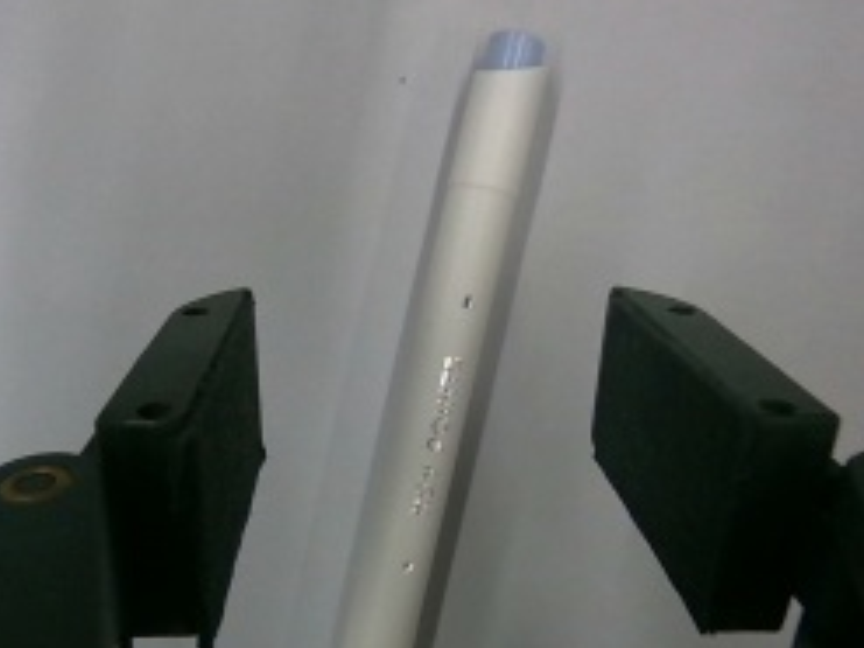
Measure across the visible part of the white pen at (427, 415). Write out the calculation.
Real size ≈ 1.5 cm
Endpoints: (389, 406), (463, 424)
Apparent size = √((463 - 389)² + (424 - 406)²) = 76 px
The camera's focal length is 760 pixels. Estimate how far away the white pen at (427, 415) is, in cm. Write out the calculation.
Distance = focal length · real size / apparent size = 760 · 1.5 / 76 = 15.0 cm
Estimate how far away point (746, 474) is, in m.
0.073
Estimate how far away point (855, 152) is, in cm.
13.6
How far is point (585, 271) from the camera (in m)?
0.142
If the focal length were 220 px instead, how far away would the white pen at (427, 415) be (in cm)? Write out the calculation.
Distance = focal length · real size / apparent size = 220 · 1.5 / 76 = 4.3 cm
